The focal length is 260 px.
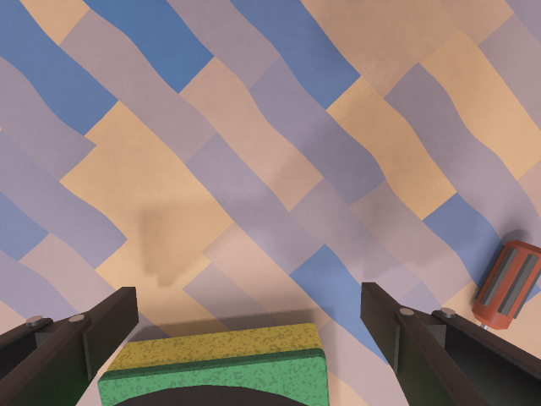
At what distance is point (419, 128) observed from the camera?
14.1 centimetres

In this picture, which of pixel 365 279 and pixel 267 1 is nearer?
pixel 267 1

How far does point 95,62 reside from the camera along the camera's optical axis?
13.1cm

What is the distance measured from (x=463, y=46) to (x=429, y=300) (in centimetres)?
14.0

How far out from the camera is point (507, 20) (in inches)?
5.28

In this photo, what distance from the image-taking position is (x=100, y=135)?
0.136 metres

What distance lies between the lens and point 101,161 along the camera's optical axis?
0.138m

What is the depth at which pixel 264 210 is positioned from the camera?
0.145 m

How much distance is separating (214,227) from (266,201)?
3.2cm

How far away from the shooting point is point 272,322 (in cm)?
15.5

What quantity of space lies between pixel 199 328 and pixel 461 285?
0.157 meters

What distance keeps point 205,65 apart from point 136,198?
7.8 centimetres

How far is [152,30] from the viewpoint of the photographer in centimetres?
12.9

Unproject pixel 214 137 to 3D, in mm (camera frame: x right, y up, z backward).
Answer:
(-30, 34, -138)

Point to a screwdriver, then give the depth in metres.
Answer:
(507, 285), 0.140 metres

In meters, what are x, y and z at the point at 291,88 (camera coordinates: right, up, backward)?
(0.011, 0.059, -0.135)
